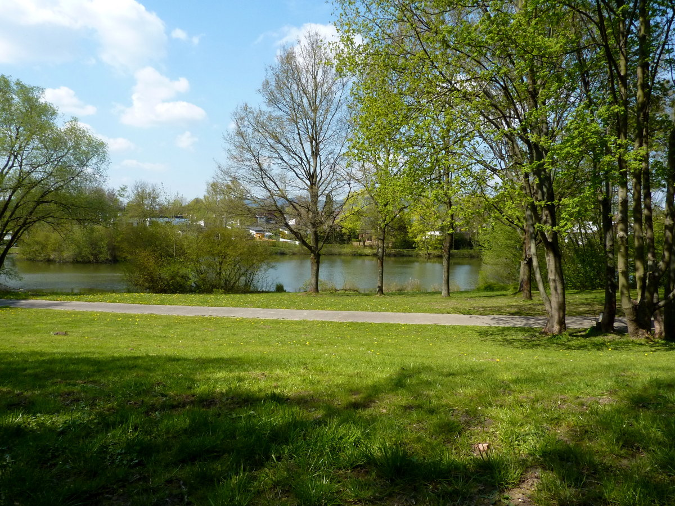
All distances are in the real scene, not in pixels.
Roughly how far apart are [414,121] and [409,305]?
32.1 ft

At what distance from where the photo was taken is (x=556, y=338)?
1109 cm

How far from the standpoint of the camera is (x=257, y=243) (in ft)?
94.1

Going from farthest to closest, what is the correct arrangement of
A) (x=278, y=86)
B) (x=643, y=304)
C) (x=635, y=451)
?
(x=278, y=86)
(x=643, y=304)
(x=635, y=451)

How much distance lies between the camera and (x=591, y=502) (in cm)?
237

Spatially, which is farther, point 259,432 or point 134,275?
point 134,275

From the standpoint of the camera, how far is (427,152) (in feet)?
36.4

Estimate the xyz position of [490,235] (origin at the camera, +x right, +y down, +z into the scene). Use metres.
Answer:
(10.71, -1.24, 27.75)

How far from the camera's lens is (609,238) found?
11.7 meters

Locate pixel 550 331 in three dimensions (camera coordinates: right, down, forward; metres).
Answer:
(6.30, 2.32, 11.72)

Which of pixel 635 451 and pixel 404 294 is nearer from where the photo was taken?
pixel 635 451

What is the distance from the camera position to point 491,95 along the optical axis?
1129 centimetres

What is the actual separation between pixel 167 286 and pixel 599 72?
25.6 m

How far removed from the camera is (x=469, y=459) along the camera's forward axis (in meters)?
2.82

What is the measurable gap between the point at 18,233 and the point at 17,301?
9.03 metres

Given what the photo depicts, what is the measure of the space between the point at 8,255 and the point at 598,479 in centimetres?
4285

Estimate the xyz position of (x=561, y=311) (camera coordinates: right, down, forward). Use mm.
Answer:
(6503, 1705, 11484)

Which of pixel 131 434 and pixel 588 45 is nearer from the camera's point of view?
pixel 131 434

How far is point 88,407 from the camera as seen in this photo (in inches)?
146

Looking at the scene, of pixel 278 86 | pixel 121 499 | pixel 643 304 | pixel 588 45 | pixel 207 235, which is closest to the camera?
pixel 121 499

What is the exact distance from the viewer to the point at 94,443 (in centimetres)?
297

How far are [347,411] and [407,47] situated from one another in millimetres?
11368

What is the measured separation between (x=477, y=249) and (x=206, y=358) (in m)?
31.9
